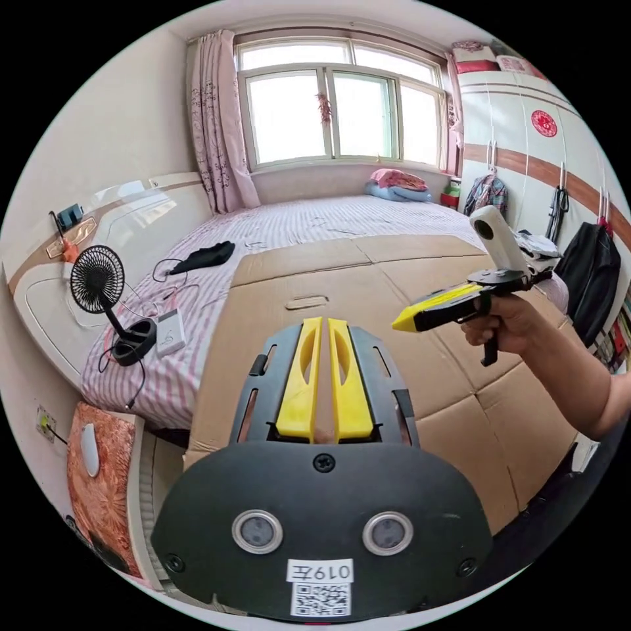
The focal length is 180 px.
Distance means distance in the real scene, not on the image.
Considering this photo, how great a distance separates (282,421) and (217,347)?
1.336 ft

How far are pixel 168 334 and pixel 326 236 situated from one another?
842mm

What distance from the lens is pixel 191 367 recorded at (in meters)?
0.366

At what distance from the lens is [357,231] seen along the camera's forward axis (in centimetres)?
96.1

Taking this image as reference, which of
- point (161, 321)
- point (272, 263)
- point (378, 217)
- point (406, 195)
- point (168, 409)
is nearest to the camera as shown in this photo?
point (168, 409)

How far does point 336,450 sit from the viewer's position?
49mm

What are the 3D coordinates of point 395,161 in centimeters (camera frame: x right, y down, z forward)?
(107.6, -221.2, 187.6)

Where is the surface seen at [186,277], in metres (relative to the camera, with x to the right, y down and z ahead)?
(-0.596, -0.190, 0.701)

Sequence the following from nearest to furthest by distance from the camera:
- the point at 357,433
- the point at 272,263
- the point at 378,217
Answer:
the point at 357,433, the point at 272,263, the point at 378,217

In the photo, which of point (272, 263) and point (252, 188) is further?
point (252, 188)

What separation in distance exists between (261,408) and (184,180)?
2.048 meters

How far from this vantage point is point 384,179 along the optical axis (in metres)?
1.565

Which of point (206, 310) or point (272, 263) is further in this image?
point (272, 263)

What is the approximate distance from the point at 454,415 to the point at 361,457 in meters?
0.312

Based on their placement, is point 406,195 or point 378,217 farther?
point 406,195

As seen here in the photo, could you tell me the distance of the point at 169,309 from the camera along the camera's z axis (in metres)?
0.544

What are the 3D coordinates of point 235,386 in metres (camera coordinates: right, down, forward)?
(-0.160, 0.129, 0.323)

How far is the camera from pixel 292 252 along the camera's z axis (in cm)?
73.3

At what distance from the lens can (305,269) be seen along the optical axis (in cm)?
61.7

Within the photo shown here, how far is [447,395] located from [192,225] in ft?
6.493

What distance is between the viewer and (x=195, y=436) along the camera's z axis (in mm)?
248

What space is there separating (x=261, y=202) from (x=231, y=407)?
2285 millimetres

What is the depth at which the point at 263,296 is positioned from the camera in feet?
1.730
